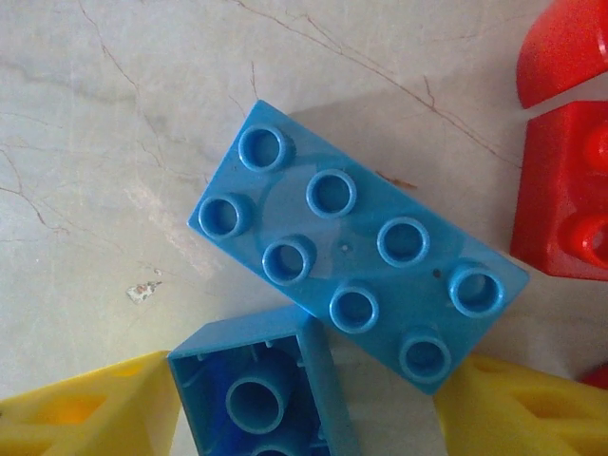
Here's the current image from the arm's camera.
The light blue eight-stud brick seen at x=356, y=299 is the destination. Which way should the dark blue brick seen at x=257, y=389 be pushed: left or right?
Right.
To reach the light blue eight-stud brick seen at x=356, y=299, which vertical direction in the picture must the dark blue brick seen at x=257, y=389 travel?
Up.
